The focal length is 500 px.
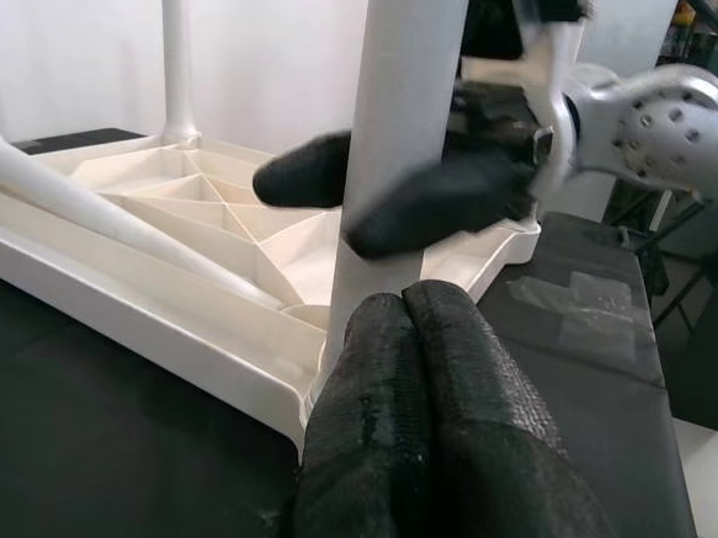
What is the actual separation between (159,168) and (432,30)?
0.48 metres

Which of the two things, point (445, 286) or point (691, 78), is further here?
point (691, 78)

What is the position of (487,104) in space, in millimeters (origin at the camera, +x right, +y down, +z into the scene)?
(49, -63, 190)

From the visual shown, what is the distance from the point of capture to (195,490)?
0.739ft

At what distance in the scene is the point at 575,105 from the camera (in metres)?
0.23

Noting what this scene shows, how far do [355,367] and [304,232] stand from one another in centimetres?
33.8

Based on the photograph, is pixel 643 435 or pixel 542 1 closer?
pixel 542 1

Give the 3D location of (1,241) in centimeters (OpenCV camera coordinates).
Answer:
(-23.1, -1.8, 33.1)

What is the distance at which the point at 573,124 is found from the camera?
0.23m

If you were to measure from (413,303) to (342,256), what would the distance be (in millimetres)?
95

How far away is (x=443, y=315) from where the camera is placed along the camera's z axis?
76mm

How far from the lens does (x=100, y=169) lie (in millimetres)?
500

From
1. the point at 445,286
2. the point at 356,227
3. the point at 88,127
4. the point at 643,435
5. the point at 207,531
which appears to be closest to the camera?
the point at 445,286

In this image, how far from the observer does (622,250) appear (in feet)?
1.79

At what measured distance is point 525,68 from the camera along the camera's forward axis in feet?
0.65

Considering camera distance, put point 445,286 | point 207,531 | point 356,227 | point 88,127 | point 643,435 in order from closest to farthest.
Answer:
1. point 445,286
2. point 356,227
3. point 207,531
4. point 643,435
5. point 88,127

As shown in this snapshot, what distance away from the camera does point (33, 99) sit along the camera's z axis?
0.65 meters

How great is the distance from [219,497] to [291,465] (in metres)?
0.03

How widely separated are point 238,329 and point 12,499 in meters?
0.12

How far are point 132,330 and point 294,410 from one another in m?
0.11

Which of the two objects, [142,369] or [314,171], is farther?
[142,369]

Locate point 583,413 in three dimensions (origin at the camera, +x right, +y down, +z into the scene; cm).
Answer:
(13.6, 8.8, 30.2)

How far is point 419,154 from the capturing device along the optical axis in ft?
0.52
